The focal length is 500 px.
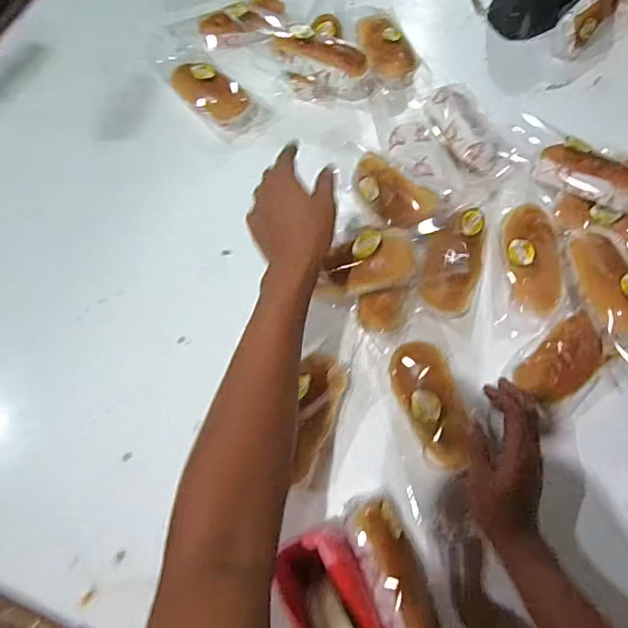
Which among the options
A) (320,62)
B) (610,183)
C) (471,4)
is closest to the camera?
(610,183)

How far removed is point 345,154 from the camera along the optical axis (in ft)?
2.239

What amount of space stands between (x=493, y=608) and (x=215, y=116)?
2.373 ft

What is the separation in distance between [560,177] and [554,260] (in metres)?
0.121

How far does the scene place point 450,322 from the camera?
1.966 feet

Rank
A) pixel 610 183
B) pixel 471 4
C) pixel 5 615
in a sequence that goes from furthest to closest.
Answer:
pixel 471 4
pixel 610 183
pixel 5 615

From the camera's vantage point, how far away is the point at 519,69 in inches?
31.87

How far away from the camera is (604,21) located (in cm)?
79.3

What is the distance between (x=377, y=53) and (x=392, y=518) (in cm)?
67.8

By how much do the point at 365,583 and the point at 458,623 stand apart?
0.396 ft

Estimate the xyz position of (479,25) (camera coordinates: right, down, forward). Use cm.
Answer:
(28.3, -49.2, 85.5)

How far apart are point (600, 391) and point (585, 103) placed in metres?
0.459

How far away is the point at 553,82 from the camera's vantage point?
2.599ft

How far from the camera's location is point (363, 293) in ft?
1.954

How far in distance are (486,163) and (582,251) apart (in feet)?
0.613

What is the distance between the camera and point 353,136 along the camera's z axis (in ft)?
2.311

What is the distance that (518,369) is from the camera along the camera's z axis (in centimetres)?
57.1

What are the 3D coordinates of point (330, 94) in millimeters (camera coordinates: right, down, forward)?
(25, -338, 772)

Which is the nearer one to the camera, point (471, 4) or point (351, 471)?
point (351, 471)

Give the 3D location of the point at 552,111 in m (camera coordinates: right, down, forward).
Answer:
(0.366, -0.310, 0.769)

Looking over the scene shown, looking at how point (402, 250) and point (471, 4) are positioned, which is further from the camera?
point (471, 4)

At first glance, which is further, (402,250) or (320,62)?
(320,62)

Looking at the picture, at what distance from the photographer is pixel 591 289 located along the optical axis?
0.554m
